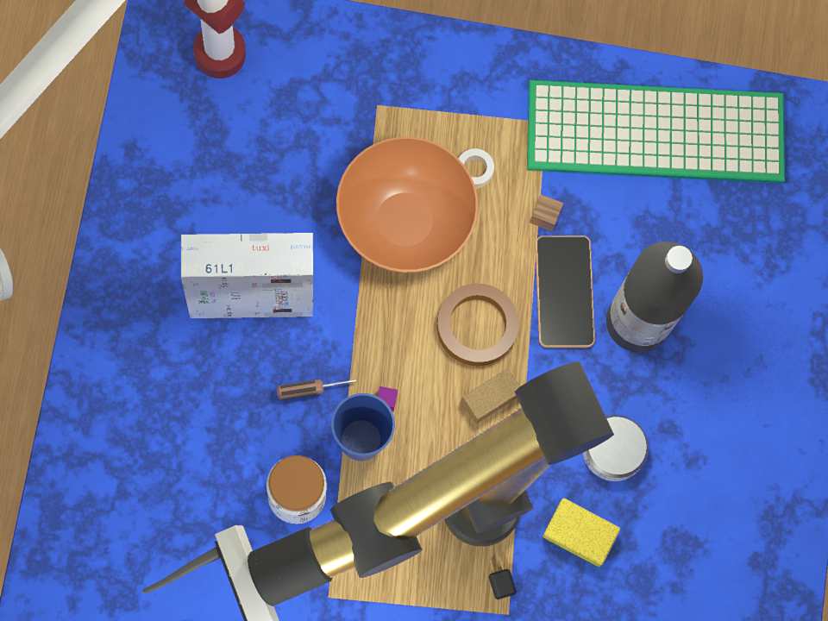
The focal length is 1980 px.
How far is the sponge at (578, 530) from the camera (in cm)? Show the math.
True size ≈ 8.5 cm
Edge pixels: (552, 517), (610, 548)
Apparent size = √((610 - 552)² + (548 - 517)²) = 66 px
Depth = focal length · true size / apparent size = 1980 · 8.5 / 66 = 255.0 cm
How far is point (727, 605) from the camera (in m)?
2.603
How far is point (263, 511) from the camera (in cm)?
260.3
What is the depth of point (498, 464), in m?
2.136
